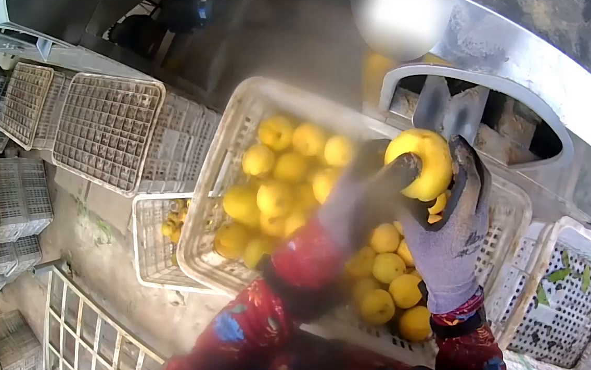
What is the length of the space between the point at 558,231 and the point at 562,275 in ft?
1.297

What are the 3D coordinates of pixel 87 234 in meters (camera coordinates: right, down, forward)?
(-1.486, 0.287, 1.904)

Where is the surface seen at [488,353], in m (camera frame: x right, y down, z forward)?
(0.211, 0.180, 0.268)

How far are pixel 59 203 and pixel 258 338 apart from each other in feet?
8.068

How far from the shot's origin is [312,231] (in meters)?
0.299

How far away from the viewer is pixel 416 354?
1.602 feet

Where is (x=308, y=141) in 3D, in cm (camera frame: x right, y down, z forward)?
(2.4, -8.4, 60.8)

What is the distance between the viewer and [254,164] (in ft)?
1.957

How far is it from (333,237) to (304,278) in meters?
0.053

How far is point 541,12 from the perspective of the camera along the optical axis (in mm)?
149

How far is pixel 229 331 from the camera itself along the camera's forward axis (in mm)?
306

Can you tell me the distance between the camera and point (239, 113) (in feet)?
1.761

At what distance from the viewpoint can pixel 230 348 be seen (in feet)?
0.979

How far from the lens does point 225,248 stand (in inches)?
24.83

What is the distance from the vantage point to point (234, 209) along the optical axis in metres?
0.612
